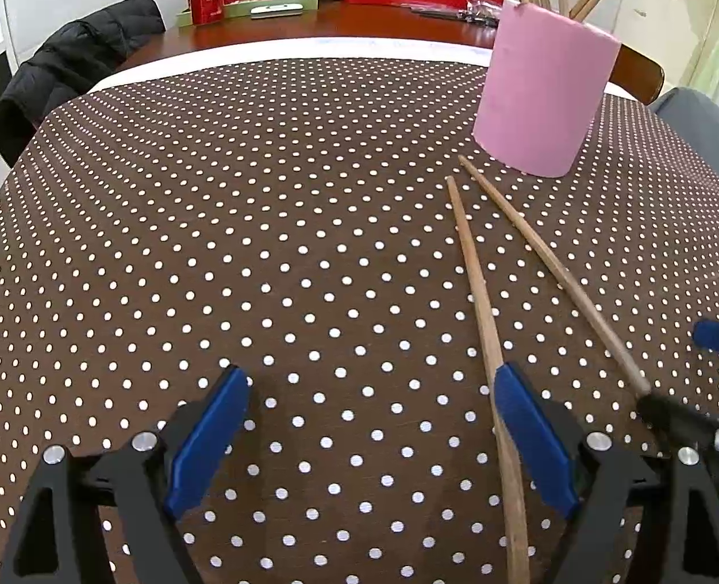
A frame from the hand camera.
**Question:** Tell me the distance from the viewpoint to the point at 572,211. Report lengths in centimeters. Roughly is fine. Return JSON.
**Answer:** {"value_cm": 19}

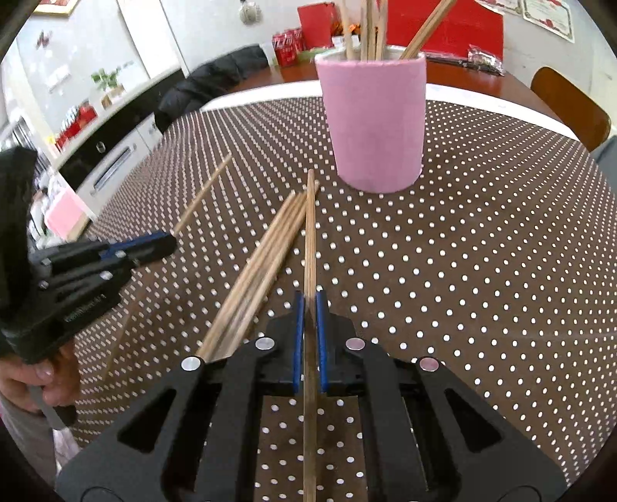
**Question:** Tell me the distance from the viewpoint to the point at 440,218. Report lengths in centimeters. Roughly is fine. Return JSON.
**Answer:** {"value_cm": 17}

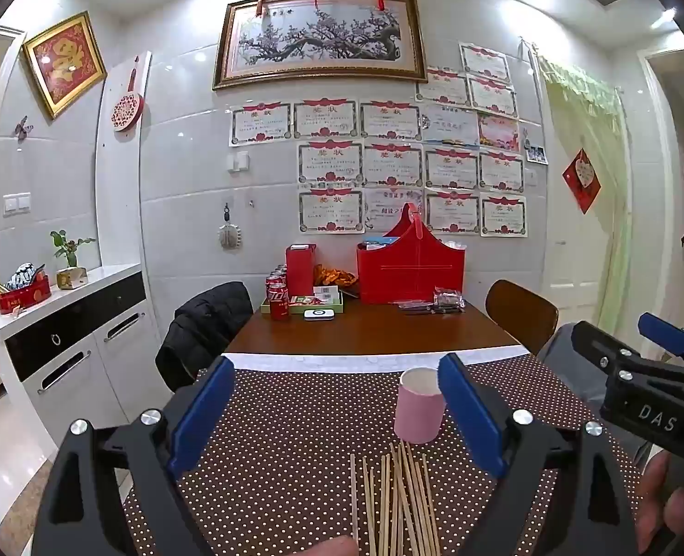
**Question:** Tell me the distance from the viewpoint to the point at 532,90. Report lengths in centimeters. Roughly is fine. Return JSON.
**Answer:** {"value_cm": 102}

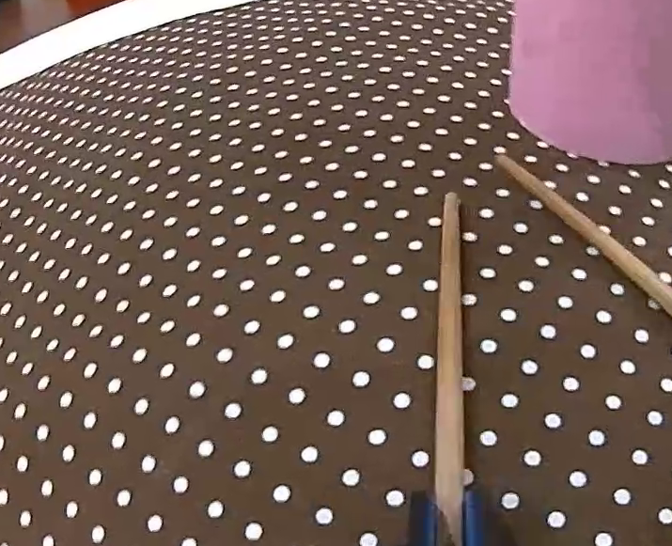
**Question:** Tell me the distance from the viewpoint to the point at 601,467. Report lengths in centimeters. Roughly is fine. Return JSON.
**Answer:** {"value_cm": 12}

